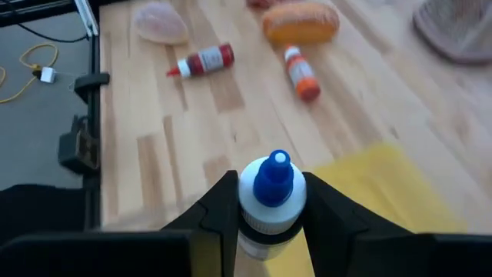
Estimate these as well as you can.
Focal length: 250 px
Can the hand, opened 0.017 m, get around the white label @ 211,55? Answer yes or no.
no

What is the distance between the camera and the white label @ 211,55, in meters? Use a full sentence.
The range from the camera to the white label @ 211,55 is 0.423 m.

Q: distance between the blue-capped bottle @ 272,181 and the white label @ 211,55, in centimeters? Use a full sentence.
Going straight from the blue-capped bottle @ 272,181 to the white label @ 211,55 covers 38.4 cm.

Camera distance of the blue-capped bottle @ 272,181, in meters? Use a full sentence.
The blue-capped bottle @ 272,181 has a depth from the camera of 0.080 m.

